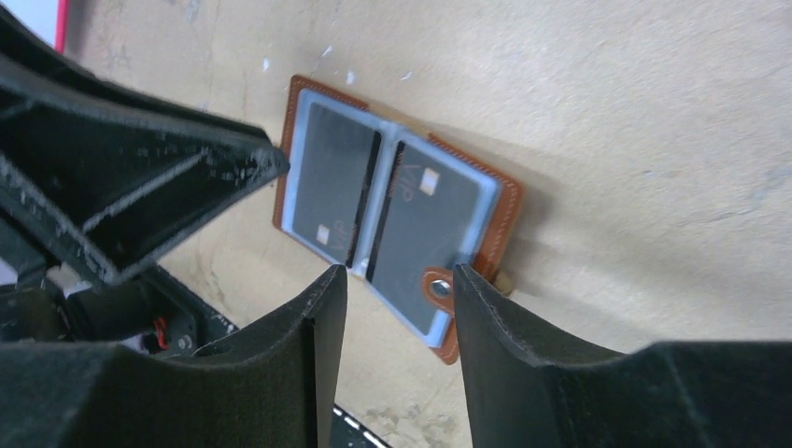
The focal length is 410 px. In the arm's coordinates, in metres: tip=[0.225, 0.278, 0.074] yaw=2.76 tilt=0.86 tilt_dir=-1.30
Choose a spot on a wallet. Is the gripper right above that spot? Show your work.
Wallet: pixel (400, 207)
Where the gripper would land: (454, 245)
Offset right in the picture ≈ -0.035 m
Offset up in the picture ≈ 0.012 m
Picture right, in the arm's axes = (cos(yaw), sin(yaw)) = (cos(2.76), sin(2.76)) = (-0.928, 0.372)
Picture up, in the arm's axes = (-sin(yaw), cos(yaw)) = (-0.372, -0.928)
Move = offset right * picture right + offset up * picture up = -0.035 * (-0.928, 0.372) + 0.012 * (-0.372, -0.928) = (0.028, -0.024) m
Target = tip + move = (0.225, 0.278) + (0.028, -0.024) = (0.253, 0.254) m
Length of the move = sqrt(0.028^2 + (-0.024)^2) = 0.037 m
Lined up (within 0.02 m)? 0.037 >= 0.02, so no
